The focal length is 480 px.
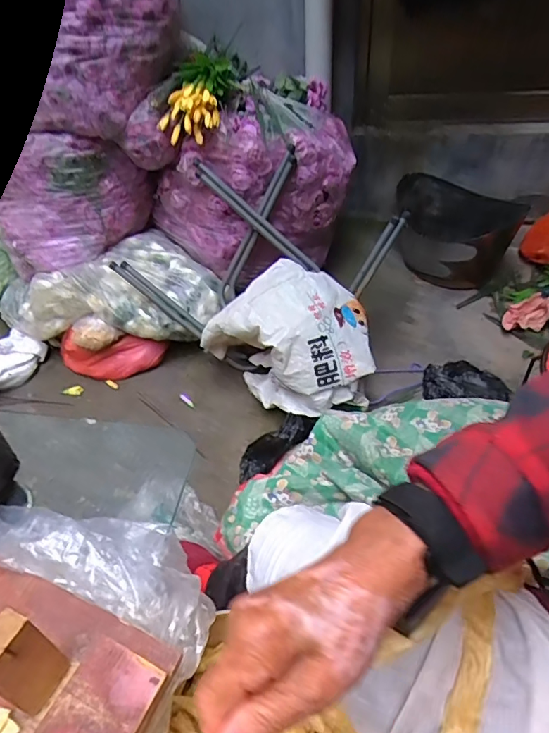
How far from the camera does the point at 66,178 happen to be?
114.0cm

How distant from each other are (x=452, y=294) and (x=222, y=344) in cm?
71.3

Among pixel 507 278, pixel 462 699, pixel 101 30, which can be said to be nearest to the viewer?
pixel 462 699

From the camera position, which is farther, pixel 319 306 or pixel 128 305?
pixel 128 305

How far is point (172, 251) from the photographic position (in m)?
1.31

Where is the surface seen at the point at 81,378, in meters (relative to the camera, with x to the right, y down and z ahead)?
(-0.486, 0.031, 1.220)

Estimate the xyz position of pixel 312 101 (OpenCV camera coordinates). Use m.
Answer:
(0.100, -0.694, 1.265)

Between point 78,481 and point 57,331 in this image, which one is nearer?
point 78,481

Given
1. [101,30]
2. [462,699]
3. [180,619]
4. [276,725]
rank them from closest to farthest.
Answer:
[276,725]
[462,699]
[180,619]
[101,30]

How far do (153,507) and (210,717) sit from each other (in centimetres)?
73.6

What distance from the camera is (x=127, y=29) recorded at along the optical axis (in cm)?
101.4

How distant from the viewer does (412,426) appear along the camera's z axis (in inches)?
32.99

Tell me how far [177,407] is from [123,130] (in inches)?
25.53

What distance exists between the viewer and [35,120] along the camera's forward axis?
3.491 ft

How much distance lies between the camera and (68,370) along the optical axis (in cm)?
125.2

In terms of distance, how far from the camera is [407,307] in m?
1.40

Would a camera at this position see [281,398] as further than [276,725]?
Yes

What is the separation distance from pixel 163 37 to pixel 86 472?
37.93 inches

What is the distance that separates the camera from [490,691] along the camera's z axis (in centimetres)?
33.7

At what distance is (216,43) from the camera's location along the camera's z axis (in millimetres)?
1392

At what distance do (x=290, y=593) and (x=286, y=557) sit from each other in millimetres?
198

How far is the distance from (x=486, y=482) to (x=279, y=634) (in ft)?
0.44

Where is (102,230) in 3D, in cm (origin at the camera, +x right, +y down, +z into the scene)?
(-44.4, -35.0, 124.7)
